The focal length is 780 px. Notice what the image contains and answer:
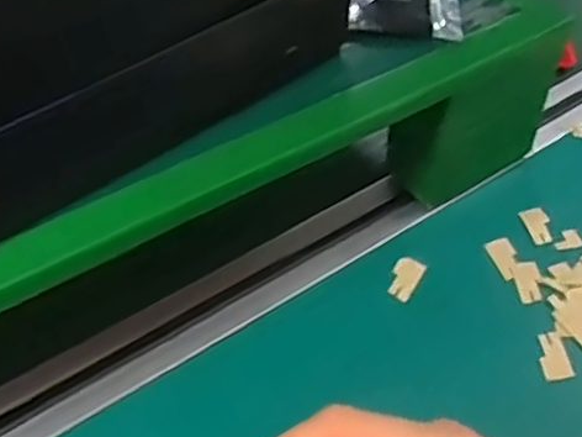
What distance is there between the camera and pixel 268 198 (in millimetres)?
621

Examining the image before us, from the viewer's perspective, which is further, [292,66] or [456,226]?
[456,226]

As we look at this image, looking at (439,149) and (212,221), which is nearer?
(439,149)

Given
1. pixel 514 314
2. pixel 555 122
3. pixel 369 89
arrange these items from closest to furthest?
pixel 369 89
pixel 514 314
pixel 555 122

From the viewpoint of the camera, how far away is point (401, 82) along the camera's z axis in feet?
1.280

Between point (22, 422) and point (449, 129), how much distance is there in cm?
28.5

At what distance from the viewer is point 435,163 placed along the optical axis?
0.443 meters

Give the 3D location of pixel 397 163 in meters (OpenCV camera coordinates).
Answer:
(0.065, -0.034, 0.476)

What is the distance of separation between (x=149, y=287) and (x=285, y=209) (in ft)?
0.400

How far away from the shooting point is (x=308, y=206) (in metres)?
0.617

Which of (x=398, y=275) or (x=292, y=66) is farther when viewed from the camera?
(x=398, y=275)

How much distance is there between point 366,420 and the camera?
0.243 meters

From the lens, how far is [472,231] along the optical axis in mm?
454

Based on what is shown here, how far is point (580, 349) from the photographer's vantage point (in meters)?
0.409

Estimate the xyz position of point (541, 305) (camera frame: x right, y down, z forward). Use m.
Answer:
(0.139, 0.048, 0.428)

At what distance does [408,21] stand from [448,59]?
1.16 inches

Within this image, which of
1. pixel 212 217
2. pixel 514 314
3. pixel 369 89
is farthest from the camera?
pixel 212 217

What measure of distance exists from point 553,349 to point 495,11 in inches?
7.31

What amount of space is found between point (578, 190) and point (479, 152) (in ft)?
0.263

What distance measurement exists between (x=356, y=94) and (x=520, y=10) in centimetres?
11.6

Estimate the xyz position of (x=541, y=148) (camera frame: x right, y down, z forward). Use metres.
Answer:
(0.165, -0.046, 0.504)

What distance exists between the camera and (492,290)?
1.430 ft

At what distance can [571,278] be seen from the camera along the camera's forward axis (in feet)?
1.437
